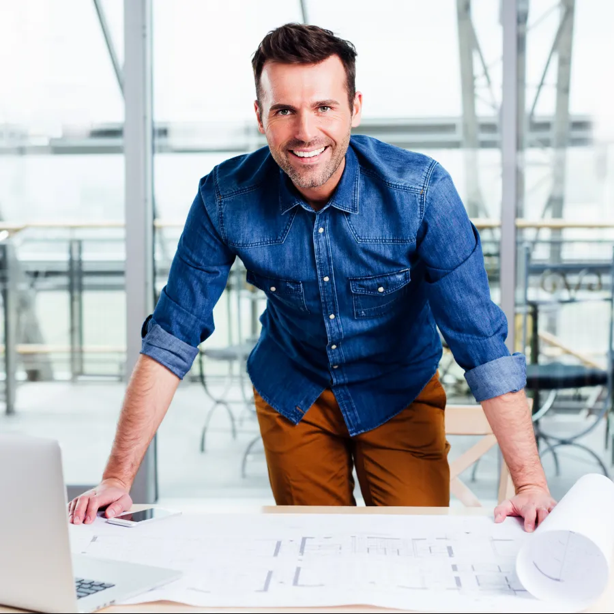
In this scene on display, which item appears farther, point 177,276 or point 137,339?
point 137,339

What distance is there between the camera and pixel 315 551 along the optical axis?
1.07m

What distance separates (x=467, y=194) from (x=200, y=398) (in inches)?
48.2

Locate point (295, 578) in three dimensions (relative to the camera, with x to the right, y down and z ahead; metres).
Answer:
(-0.01, 0.34, 0.97)

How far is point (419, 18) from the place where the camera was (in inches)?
108

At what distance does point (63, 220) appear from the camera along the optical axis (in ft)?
9.62

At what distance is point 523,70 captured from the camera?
2752mm

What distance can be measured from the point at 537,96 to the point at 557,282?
66 centimetres

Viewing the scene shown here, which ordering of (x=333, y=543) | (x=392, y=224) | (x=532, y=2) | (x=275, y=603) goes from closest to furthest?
(x=275, y=603) → (x=333, y=543) → (x=392, y=224) → (x=532, y=2)

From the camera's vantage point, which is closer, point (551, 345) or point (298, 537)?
point (298, 537)

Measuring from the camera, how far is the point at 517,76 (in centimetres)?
274

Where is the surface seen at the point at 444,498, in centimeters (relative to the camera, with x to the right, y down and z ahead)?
(29, 41, 168)

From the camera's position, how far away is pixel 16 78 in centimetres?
290

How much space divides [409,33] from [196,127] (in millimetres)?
828

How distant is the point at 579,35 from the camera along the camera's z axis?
2.74 m

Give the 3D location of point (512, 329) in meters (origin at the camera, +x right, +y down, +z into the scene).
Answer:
(0.73, 0.08, 2.79)

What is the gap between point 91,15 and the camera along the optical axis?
2848 millimetres

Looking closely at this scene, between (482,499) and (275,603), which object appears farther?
(482,499)

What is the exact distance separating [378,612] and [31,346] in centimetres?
241

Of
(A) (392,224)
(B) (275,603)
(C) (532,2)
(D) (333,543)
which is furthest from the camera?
(C) (532,2)

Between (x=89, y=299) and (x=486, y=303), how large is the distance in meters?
1.91

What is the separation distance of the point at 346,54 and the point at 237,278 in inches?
59.9

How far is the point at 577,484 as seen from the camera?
1091 mm
